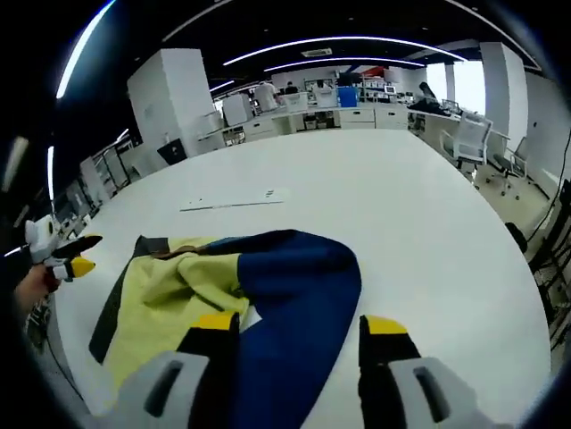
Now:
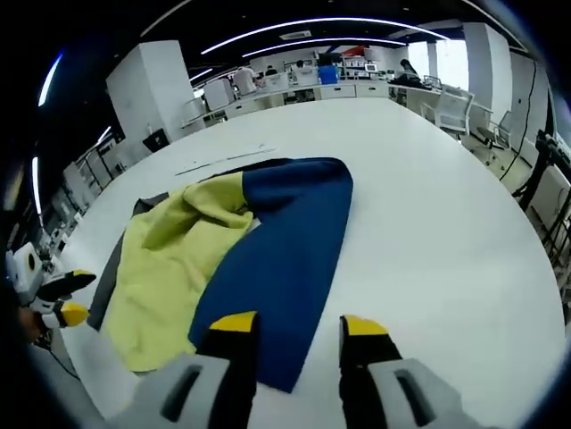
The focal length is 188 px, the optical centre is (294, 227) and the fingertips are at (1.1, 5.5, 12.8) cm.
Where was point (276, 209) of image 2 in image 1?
[275, 300]
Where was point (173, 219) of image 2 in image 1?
[169, 287]
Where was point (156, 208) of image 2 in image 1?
[153, 264]
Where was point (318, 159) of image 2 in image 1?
[324, 243]
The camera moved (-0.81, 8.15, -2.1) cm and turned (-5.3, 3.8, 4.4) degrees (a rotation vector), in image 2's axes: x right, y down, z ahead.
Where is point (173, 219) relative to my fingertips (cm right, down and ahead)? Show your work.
In image 1: (169, 287)
Lens distortion: too large to triangulate
Depth by eye ≈ 20.9 cm
Right of the camera ≈ -15.9 cm
Down from the camera ≈ -1.1 cm
Offset = (right, down, depth) − fingertips = (-15.9, -1.1, 20.9) − (1.1, 5.5, 12.8) = (-17.0, -6.6, 8.1) cm
Between the fingers? no
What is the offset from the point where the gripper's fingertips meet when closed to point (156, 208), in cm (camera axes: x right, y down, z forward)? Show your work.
In image 1: (153, 264)
Lens distortion: too large to triangulate
Depth by eye ≈ 21.4 cm
Right of the camera ≈ -19.7 cm
Down from the camera ≈ -2.7 cm
Offset = (right, down, depth) − fingertips = (-19.7, -2.7, 21.4) − (1.1, 5.5, 12.8) = (-20.8, -8.2, 8.6) cm
Between the fingers? no
